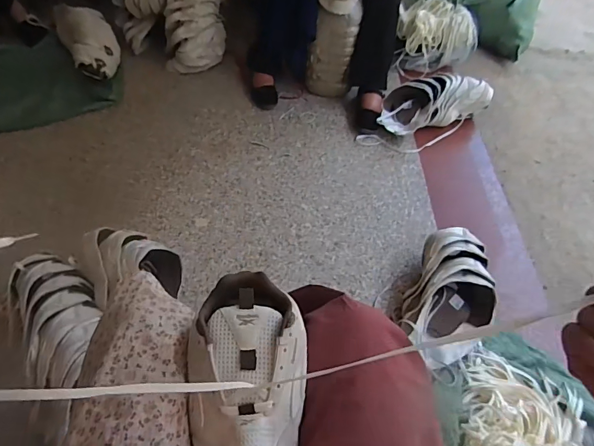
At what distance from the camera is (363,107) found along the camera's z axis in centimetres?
143.4

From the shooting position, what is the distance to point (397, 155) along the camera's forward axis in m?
1.34

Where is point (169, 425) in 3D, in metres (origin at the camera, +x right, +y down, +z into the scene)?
(-0.122, 0.193, 0.389)

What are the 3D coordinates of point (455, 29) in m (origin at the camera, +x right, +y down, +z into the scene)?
(0.611, -0.750, 1.639)

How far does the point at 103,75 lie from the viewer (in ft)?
4.86

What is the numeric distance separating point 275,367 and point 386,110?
1.21 meters

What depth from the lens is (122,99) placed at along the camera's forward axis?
1479mm

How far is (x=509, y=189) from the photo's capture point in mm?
1328

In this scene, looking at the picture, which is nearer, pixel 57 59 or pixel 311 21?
pixel 311 21

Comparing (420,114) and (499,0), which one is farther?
(499,0)

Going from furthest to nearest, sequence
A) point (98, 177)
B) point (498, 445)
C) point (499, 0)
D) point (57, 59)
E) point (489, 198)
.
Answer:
1. point (499, 0)
2. point (57, 59)
3. point (489, 198)
4. point (98, 177)
5. point (498, 445)

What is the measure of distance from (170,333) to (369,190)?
88.3cm

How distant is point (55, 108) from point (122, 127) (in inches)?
10.62

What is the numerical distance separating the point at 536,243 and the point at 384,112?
0.62 metres

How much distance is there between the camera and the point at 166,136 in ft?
4.35

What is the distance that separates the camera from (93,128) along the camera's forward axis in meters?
1.34

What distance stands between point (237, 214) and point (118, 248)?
0.35 meters

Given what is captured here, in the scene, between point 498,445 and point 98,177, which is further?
point 98,177

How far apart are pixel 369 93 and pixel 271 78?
35.4cm

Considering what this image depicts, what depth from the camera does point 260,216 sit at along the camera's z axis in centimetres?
113.8

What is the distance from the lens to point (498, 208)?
1.30 meters

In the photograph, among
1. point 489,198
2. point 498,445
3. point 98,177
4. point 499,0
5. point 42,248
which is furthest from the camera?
point 499,0

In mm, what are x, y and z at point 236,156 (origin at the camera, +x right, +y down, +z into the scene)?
(-192, -209, 1291)
